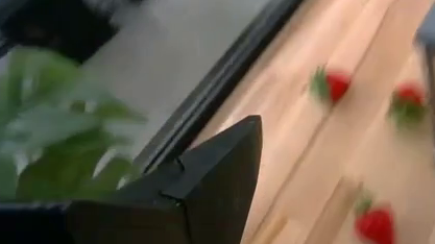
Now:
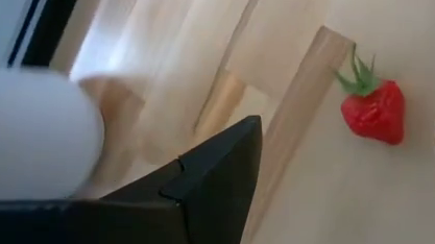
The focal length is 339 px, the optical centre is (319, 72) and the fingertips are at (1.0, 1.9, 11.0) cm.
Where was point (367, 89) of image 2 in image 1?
[370, 208]
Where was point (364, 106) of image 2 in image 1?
[368, 219]
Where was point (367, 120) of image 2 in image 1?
[370, 227]
